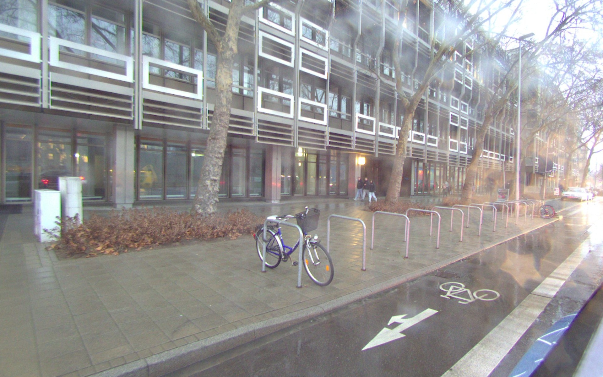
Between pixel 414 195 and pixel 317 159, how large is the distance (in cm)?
985

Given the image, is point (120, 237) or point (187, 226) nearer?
point (120, 237)

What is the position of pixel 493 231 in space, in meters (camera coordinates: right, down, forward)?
(6.36, 1.44, 10.11)

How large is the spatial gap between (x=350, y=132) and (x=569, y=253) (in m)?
13.1

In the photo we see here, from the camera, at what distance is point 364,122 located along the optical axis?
21823 mm

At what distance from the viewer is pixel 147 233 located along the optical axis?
6.38 m

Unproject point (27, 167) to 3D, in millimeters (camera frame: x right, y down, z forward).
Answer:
(-10507, -655, 12143)

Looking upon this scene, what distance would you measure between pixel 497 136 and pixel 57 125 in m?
44.6

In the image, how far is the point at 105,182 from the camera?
45.4ft

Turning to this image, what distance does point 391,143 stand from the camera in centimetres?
2300

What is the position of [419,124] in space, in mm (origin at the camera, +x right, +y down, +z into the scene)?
(10871, -5197, 27781)

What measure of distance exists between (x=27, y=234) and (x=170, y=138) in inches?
372

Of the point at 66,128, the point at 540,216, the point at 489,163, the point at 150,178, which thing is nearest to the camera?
the point at 66,128

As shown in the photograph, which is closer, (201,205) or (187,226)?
(187,226)

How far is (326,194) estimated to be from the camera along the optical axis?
2373cm

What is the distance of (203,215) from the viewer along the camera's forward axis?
27.3ft

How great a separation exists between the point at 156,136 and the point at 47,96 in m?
6.15

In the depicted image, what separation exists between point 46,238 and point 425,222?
1123 centimetres

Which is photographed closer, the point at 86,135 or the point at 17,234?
the point at 17,234

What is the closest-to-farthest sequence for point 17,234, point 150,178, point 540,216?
point 17,234 → point 540,216 → point 150,178

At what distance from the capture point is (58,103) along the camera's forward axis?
1015 centimetres

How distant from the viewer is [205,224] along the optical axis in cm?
707

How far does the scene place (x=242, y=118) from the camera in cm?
1386
